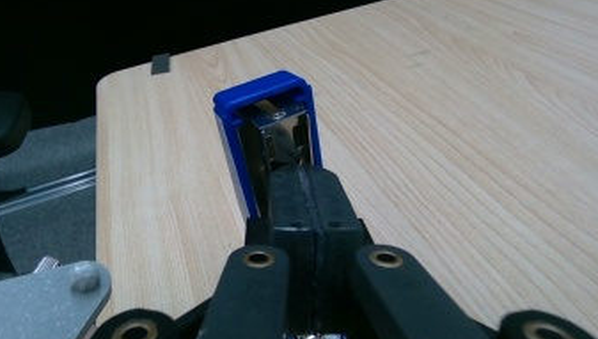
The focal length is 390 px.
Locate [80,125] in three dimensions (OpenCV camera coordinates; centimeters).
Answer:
(-89.6, -18.3, 151.1)

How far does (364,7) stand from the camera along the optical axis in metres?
0.493

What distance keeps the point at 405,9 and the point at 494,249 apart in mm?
352

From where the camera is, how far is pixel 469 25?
0.424 metres

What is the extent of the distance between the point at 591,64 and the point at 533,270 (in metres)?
0.234

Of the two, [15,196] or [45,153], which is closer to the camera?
[15,196]

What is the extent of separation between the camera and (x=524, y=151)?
0.270m

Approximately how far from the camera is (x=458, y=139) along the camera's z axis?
286 millimetres

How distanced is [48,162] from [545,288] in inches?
61.12

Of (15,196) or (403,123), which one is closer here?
(403,123)

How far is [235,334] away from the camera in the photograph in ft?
0.175

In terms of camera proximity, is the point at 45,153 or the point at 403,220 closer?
the point at 403,220

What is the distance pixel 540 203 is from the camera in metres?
0.236

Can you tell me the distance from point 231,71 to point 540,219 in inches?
11.67

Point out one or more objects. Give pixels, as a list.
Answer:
- upturned lid (265,93)

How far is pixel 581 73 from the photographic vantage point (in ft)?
1.102

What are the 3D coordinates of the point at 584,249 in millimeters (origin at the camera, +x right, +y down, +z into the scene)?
(147, 41, 210)

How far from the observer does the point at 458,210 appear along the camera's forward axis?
23.7 cm
